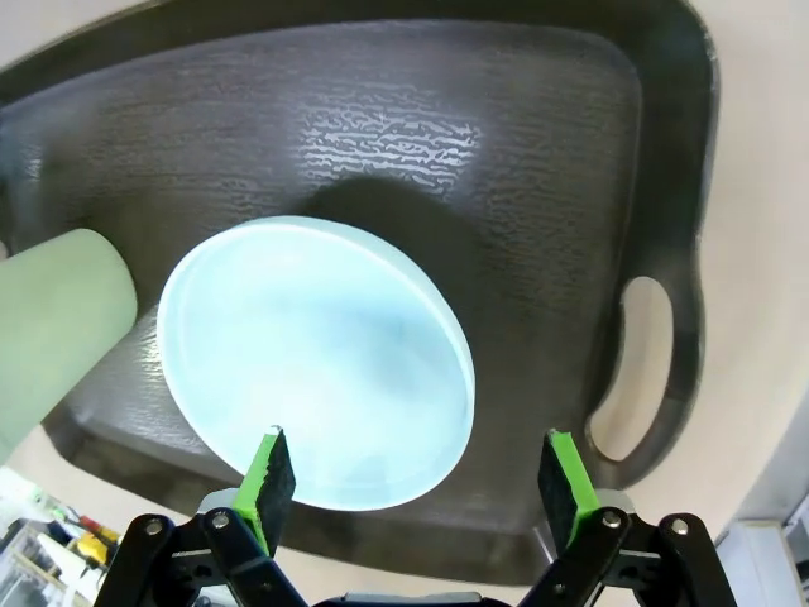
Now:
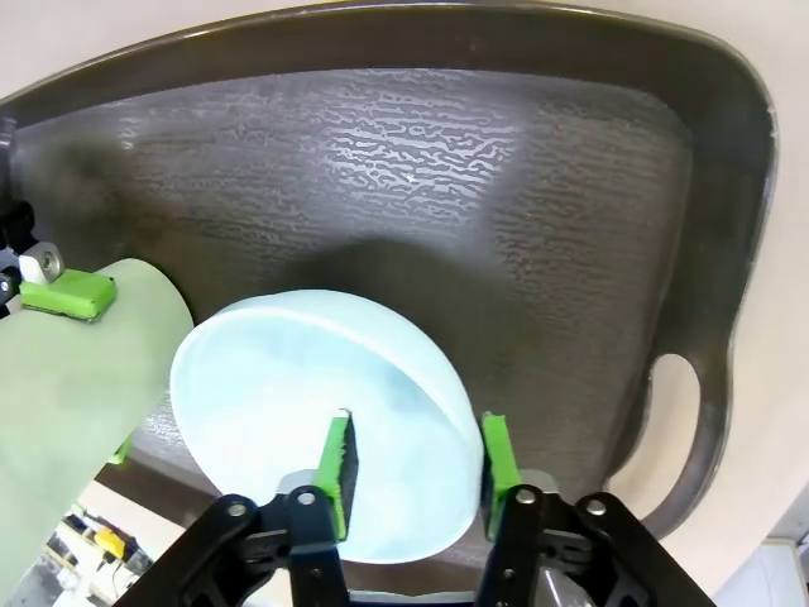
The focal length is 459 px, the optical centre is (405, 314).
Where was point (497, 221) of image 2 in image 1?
[465, 154]
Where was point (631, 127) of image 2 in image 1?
[583, 63]
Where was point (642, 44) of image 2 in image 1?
out of view
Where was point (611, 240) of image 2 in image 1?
[572, 168]
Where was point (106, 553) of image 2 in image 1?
[89, 558]
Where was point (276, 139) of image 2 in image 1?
[256, 91]
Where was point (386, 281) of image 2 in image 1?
[361, 219]
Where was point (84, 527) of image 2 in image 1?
[67, 539]
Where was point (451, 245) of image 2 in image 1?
[422, 180]
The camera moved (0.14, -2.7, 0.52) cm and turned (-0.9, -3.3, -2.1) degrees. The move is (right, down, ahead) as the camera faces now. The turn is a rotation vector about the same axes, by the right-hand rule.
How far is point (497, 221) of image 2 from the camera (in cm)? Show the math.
Same point in image 1: (465, 154)
Lens distortion: small
Without the rotation = (465, 154) rotated by (0.9, 3.3, 2.1) degrees = (499, 147)
Parallax in y = 147 - 221 = -74 px
Pixels from centre = 147 - 314 = -167 px
Depth = (focal length * move down - pixels from centre * move ahead) / parallax = (459 * (-2.7) - (-167) * 0.52) / (-74) = (-1239.3 - (-86.84)) / (-74) = -1152.46 / (-74) = 15.6 cm
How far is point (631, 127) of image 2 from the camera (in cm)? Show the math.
Same point in image 1: (583, 63)
Lens distortion: too large to triangulate
Estimated depth ≈ 12.0 cm
